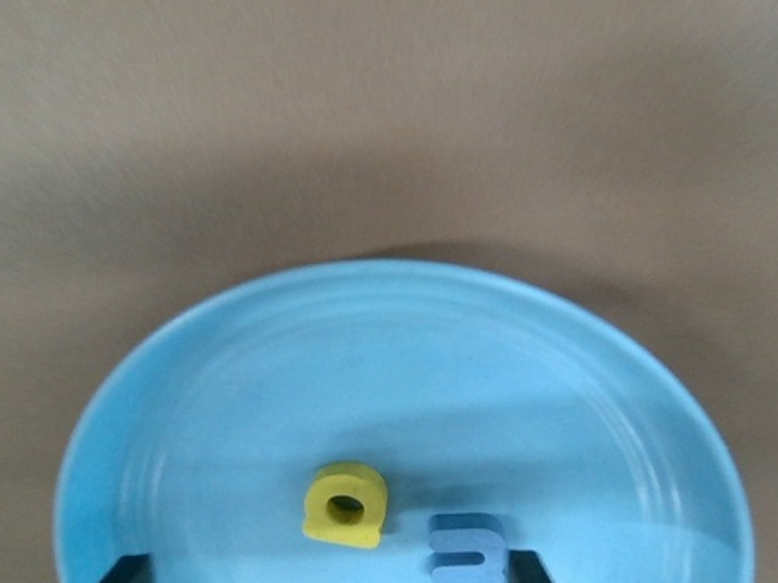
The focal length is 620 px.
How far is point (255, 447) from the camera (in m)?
0.187
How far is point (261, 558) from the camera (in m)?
0.201
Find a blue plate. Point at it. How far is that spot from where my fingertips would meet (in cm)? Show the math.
Where the fingertips would meet: pixel (332, 566), depth ~ 16.4 cm
Blue plate: pixel (489, 396), depth ~ 17.5 cm
Ahead = object depth - fingertip depth = 17.5 - 16.4 = 1.1 cm
Right of the fingertips ~ 4.3 cm
Down from the fingertips ~ -4.4 cm
Straight-line distance = sqrt(ahead**2 + right**2 + down**2) = sqrt(1.1**2 + 4.3**2 + (-4.4)**2) = 6.2 cm
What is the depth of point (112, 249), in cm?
17.4
